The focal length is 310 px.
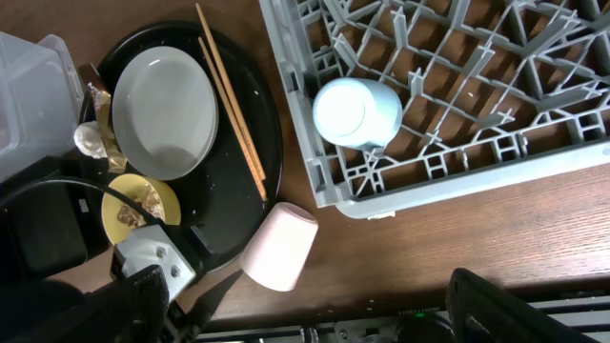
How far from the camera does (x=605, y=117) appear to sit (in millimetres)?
275

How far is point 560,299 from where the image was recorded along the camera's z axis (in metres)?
0.300

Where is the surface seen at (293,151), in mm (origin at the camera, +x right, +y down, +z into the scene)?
(-12, -25, 398)

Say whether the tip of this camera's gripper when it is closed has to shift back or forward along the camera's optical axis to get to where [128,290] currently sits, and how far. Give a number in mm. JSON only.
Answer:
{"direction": "back", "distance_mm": 19}

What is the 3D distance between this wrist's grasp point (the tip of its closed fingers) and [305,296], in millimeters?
339

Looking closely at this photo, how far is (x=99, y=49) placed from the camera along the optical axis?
19.67 inches

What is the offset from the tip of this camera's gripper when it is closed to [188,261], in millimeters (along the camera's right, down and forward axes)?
(-91, 38, 151)

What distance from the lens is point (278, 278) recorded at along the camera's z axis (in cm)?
34.3

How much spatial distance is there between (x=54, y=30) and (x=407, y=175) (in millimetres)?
629

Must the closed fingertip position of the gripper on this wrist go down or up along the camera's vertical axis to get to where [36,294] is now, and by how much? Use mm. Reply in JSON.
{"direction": "down", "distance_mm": 39}

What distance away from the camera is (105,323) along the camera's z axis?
68 millimetres

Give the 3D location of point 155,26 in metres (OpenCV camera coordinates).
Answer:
(-0.204, -0.202, 0.429)

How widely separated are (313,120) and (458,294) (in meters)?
0.231

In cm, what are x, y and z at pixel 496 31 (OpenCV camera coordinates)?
(18.1, -12.9, 28.6)

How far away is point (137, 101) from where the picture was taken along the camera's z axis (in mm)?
471

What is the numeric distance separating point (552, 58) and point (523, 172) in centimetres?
10.6

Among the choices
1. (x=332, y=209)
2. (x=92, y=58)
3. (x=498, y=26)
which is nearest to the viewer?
(x=498, y=26)

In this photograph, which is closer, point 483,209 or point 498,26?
point 498,26

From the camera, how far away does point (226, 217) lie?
436 millimetres

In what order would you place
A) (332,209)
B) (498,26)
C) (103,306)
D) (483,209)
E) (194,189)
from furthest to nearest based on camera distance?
(194,189), (332,209), (483,209), (498,26), (103,306)

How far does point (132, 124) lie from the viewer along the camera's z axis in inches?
18.76

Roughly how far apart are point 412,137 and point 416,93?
0.048 meters

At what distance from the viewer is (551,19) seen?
0.883ft

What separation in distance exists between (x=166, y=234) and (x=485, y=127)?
30.9 cm

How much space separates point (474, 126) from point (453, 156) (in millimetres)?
38

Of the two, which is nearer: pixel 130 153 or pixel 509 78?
pixel 509 78

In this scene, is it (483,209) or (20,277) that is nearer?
(483,209)
